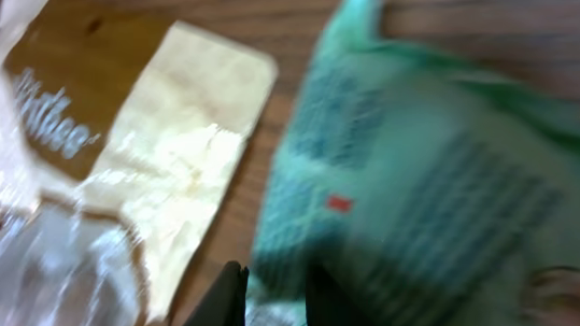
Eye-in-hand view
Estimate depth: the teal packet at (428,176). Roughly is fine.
3 in
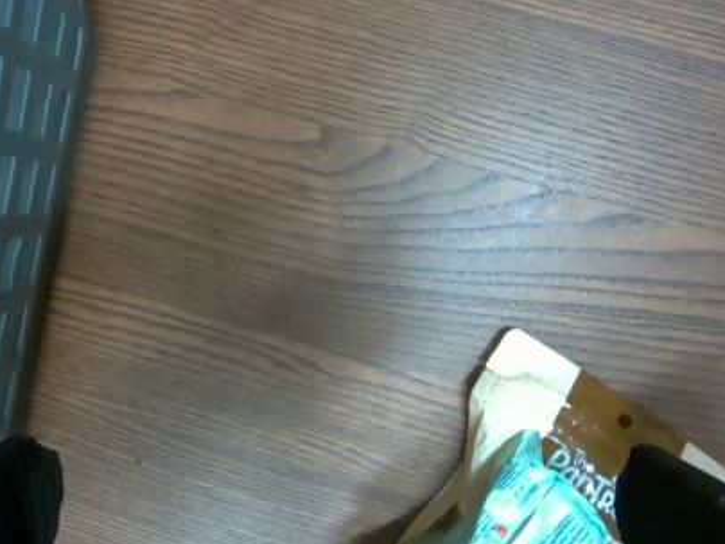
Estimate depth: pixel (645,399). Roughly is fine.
13 in
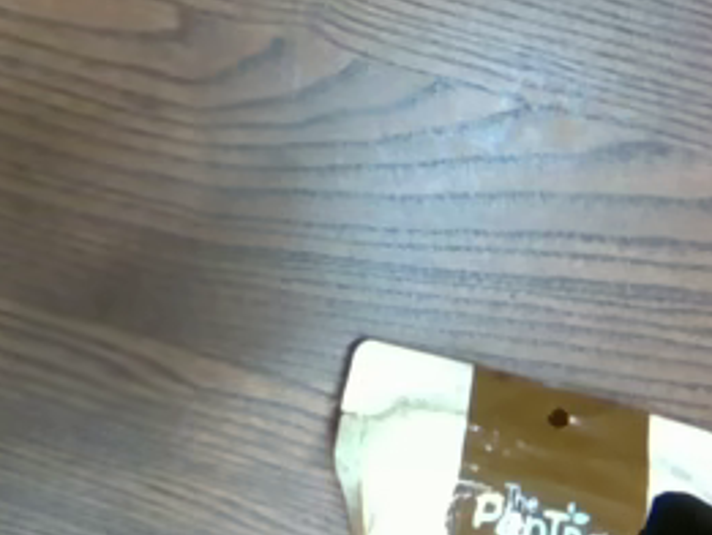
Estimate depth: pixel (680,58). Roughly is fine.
13 in
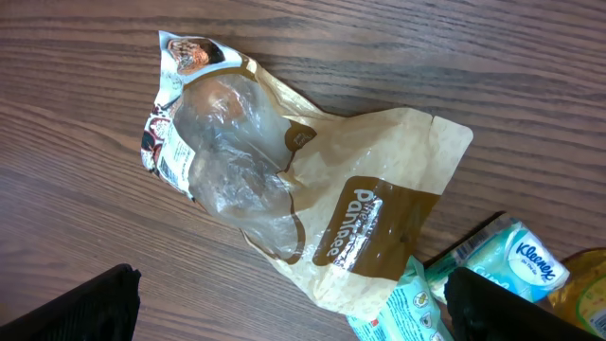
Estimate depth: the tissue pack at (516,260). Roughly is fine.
8 in
